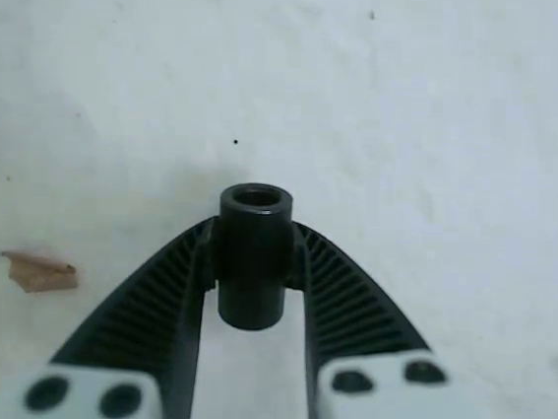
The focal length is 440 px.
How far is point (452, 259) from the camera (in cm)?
14.0
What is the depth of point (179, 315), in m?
0.094
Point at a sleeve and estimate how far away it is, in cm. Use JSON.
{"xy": [253, 266], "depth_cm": 11.6}
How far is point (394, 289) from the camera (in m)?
0.139
